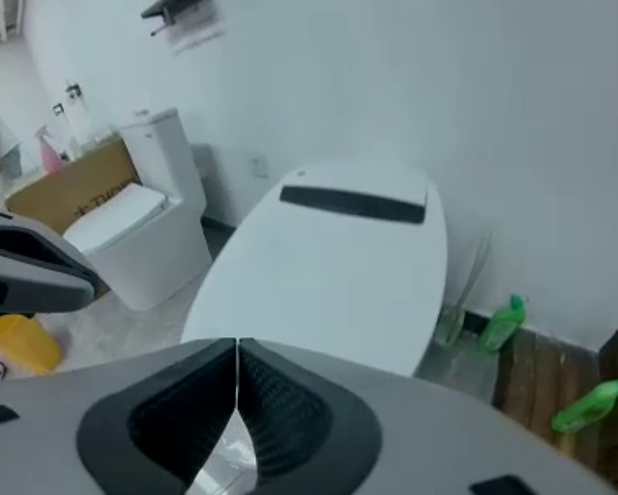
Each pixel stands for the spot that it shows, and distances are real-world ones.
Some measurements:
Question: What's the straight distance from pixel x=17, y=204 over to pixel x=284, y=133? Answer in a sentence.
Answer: The distance of pixel x=17, y=204 from pixel x=284, y=133 is about 1061 millimeters.

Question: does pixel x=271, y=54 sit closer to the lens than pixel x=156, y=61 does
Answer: Yep

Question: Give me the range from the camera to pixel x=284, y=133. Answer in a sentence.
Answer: Pixel x=284, y=133 appears at a camera distance of 726 millimeters.

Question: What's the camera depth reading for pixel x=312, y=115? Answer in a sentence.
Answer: The photo places pixel x=312, y=115 at a depth of 647 millimeters.

